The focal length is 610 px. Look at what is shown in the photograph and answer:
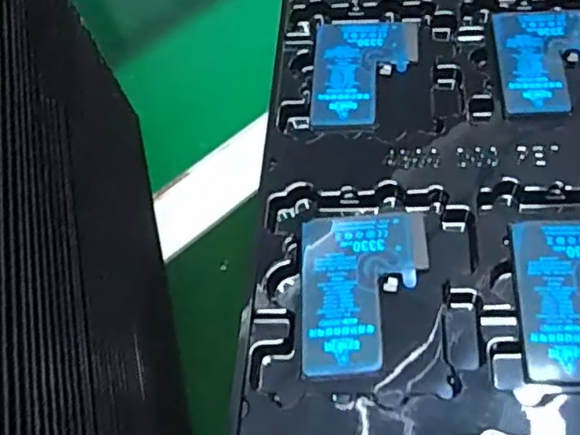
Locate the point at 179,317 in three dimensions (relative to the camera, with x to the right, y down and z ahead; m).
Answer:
(-0.065, 0.060, 0.387)

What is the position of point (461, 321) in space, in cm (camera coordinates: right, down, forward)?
(7.6, 4.6, 26.5)

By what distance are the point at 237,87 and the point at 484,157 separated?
8.76 inches

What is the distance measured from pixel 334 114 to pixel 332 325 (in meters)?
0.120

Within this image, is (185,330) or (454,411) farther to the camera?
(185,330)

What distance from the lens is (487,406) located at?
248 mm

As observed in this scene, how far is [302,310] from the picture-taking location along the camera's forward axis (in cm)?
28.0

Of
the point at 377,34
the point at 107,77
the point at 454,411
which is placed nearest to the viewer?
the point at 454,411

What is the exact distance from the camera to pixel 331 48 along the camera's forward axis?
355 mm

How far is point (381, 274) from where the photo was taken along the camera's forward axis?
0.282m

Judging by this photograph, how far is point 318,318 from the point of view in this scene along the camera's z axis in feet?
0.907

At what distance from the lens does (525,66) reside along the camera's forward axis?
1.067ft

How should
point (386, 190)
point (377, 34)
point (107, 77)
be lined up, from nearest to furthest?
point (386, 190), point (377, 34), point (107, 77)

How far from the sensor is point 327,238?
11.58 inches

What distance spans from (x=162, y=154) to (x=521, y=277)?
26.6 centimetres

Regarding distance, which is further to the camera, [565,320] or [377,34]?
[377,34]

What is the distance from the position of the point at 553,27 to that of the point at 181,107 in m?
0.261

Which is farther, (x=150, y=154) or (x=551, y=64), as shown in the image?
(x=150, y=154)

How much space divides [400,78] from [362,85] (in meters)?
0.023

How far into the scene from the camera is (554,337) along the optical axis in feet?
0.829

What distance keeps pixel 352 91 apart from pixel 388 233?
9.2 centimetres

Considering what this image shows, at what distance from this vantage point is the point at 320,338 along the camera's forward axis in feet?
0.892

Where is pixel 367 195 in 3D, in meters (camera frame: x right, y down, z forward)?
(0.039, -0.011, 0.300)
